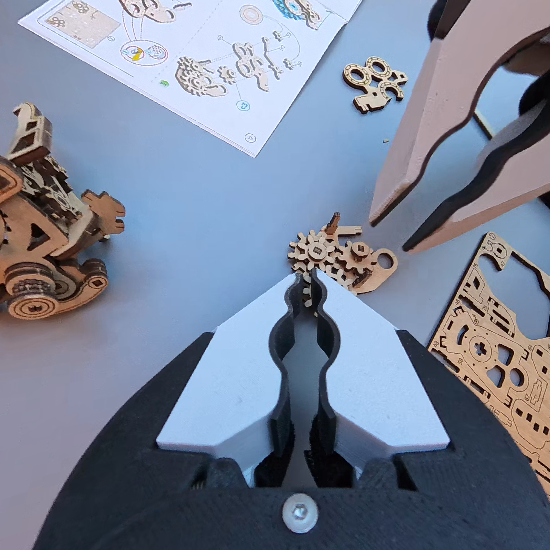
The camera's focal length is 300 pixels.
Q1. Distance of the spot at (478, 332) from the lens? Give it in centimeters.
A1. The camera is 16.3 cm from the spot at (478, 332).

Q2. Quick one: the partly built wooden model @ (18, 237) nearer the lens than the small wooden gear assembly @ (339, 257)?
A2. Yes.

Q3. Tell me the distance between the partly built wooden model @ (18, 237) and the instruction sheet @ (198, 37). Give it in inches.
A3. approx 6.8 in

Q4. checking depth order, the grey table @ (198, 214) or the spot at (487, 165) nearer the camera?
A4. It's the spot at (487, 165).

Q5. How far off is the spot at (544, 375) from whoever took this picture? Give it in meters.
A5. Roughly 0.159 m from the viewpoint.

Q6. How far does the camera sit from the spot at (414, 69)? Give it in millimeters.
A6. Around 240 mm.

